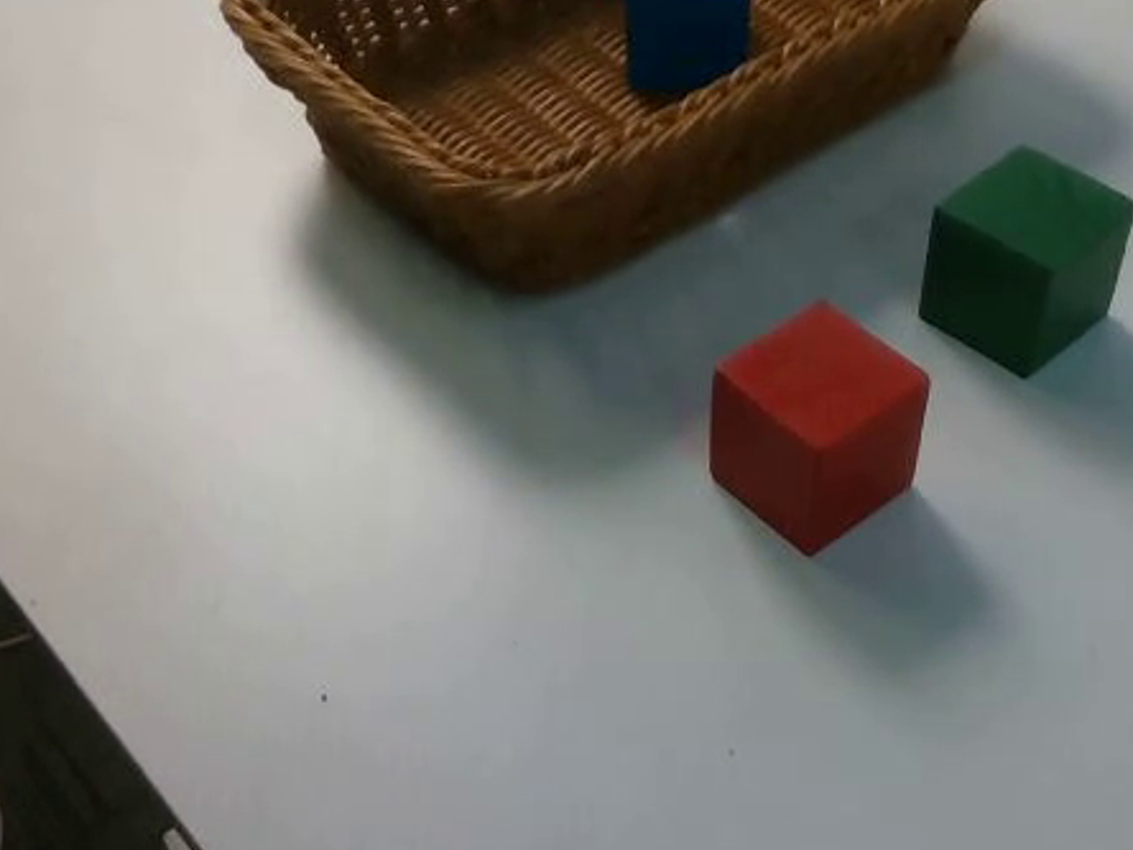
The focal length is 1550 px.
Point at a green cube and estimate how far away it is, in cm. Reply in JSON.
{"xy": [1029, 243], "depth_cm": 51.8}
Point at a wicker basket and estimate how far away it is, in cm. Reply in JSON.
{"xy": [450, 54], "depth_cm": 66.4}
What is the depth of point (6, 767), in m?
1.342
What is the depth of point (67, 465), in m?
0.529
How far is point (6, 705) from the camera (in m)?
1.382
